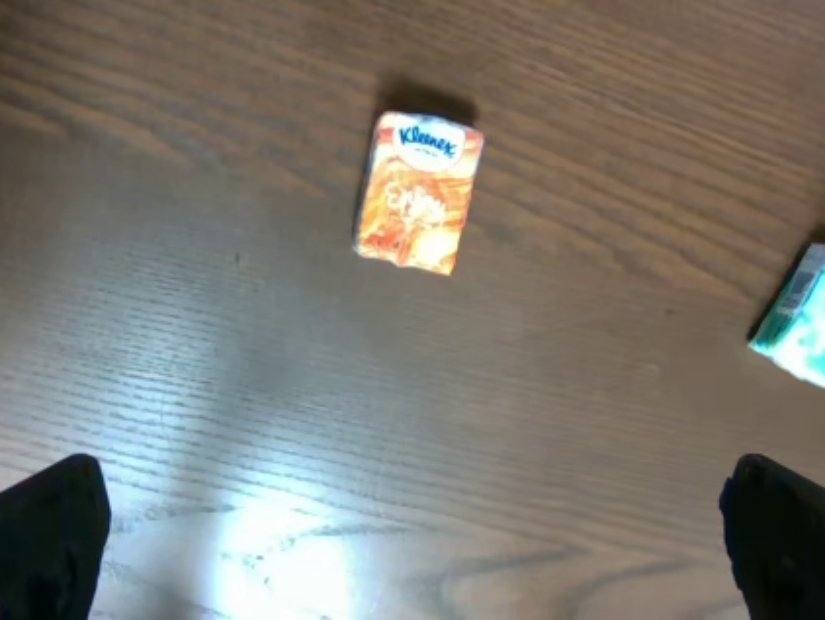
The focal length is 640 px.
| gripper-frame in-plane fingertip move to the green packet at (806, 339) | right: 0.240 m and down: 0.134 m |
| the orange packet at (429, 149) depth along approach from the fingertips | 0.234 m |
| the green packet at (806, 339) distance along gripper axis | 0.255 m |
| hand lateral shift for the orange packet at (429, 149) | right: 0.009 m |
